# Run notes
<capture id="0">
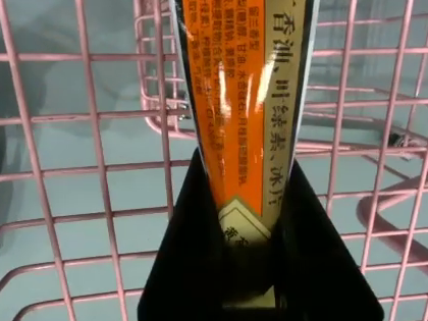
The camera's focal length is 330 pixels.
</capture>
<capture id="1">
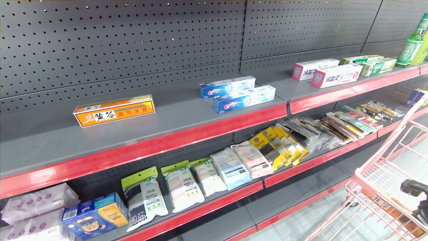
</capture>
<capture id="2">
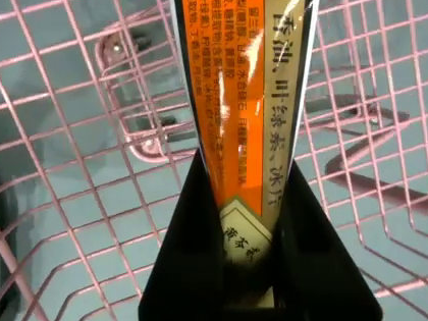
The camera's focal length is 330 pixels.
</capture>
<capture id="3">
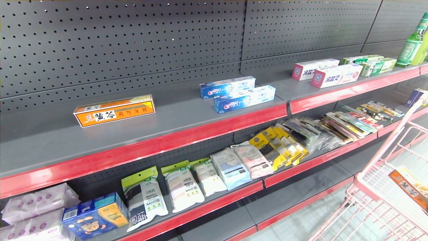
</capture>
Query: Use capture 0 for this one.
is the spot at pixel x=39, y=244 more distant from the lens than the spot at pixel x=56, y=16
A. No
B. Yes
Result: B. Yes
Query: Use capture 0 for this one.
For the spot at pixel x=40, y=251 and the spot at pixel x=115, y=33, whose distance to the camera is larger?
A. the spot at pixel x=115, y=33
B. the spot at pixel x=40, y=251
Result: B. the spot at pixel x=40, y=251
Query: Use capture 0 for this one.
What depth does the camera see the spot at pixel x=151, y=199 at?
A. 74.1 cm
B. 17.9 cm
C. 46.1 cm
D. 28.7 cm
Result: A. 74.1 cm
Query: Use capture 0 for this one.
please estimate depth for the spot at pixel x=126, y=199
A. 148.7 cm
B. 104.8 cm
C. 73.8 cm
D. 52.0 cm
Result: C. 73.8 cm
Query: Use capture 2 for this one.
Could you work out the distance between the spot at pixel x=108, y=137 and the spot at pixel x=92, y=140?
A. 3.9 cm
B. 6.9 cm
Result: A. 3.9 cm
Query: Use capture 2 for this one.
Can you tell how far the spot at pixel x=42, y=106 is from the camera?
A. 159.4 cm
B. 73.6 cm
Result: B. 73.6 cm
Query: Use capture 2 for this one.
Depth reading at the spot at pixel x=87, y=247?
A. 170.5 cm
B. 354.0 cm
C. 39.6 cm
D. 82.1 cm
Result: D. 82.1 cm
